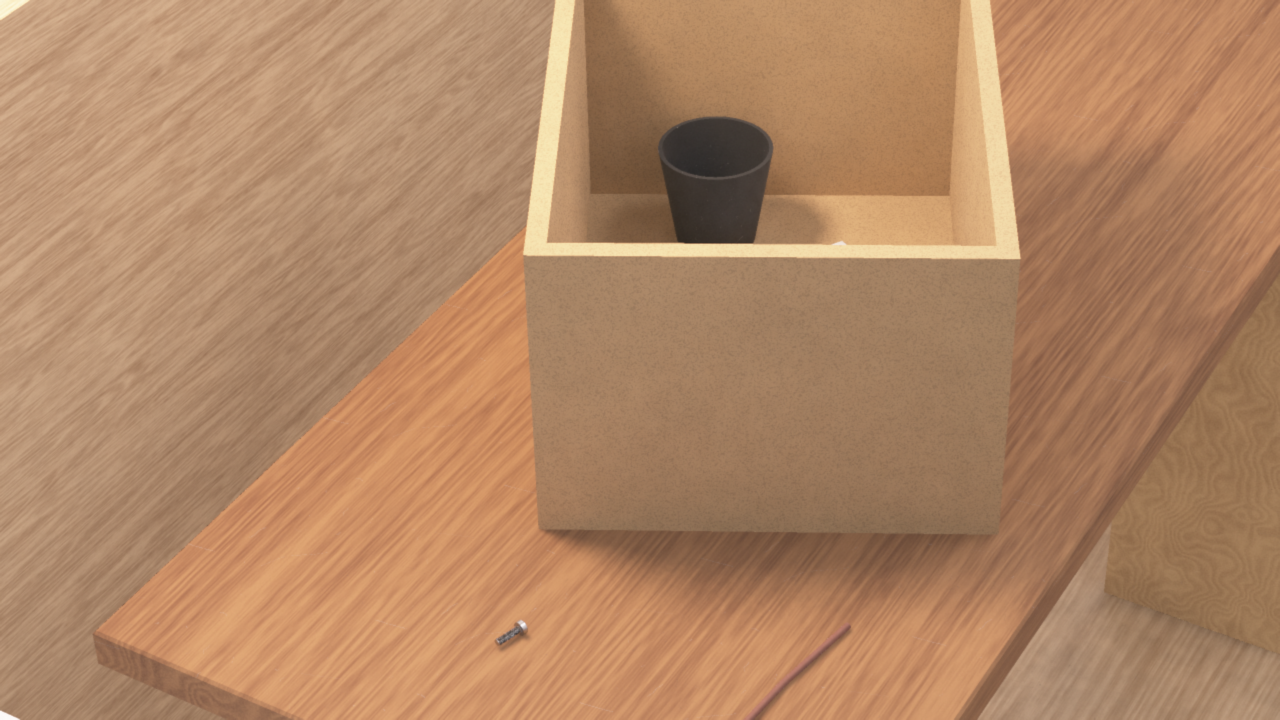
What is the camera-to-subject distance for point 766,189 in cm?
210.1

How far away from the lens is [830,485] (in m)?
1.773

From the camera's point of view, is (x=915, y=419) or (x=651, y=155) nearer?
(x=915, y=419)

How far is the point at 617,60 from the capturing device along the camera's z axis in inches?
80.17

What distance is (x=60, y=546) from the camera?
203.7 centimetres

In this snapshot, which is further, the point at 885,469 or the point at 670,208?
the point at 670,208

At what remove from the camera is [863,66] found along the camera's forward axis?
6.664 feet

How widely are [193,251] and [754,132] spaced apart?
0.431 metres

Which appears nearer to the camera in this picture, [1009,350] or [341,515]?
[1009,350]

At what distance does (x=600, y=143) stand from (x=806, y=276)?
44.3 cm

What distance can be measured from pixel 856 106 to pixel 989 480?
15.60 inches

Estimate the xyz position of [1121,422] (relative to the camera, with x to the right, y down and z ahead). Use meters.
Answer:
(0.329, 0.043, 1.882)

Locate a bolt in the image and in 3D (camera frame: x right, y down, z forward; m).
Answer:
[513, 632], at (-0.079, 0.170, 1.719)

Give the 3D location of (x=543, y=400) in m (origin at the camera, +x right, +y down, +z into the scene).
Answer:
(-0.061, 0.026, 1.740)

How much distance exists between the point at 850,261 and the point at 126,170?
58.5 centimetres

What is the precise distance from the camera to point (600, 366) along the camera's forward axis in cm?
172.2

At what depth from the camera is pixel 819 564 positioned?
1.773 metres

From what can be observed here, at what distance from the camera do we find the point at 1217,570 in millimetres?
2960
